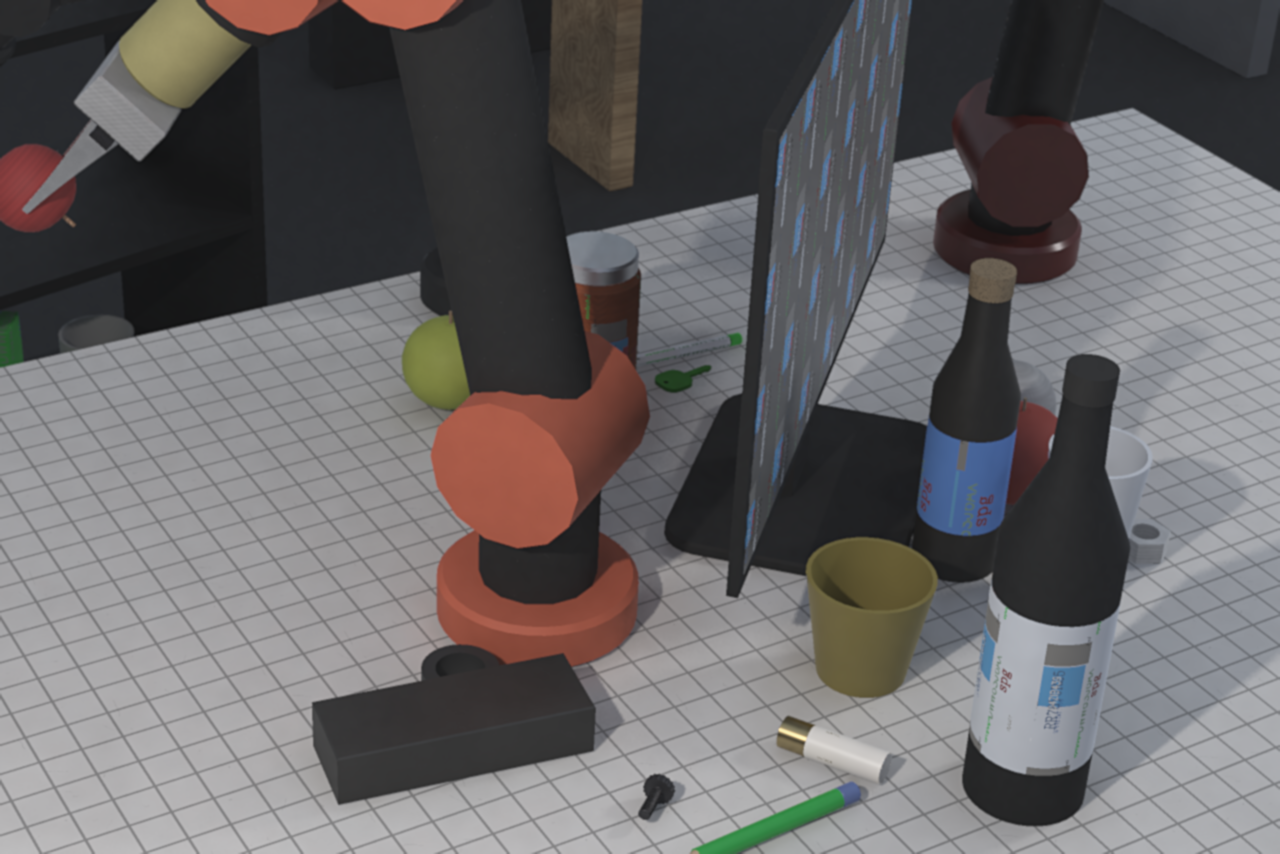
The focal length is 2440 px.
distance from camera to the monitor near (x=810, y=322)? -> Looks like 1.62 meters.
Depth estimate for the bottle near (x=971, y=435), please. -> The depth is 1.63 meters.
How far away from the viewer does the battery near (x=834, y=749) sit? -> 1.51 meters from the camera.
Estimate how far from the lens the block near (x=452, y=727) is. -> The camera is 1.48 meters from the block near (x=452, y=727).
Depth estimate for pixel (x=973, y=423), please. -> Looks like 1.63 meters.
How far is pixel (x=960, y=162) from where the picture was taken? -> Maybe 2.28 meters.
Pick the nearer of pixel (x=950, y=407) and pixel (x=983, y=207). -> That's pixel (x=950, y=407).
